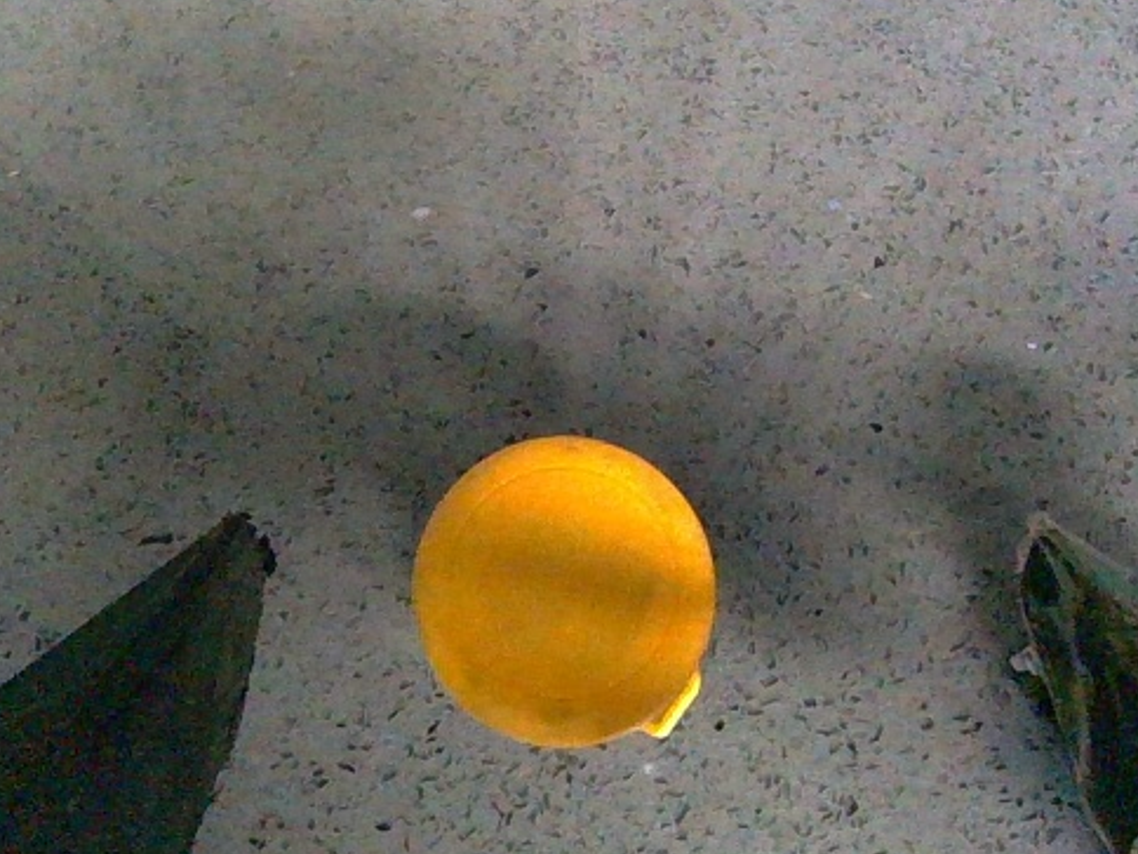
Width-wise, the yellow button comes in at 1.4 in.
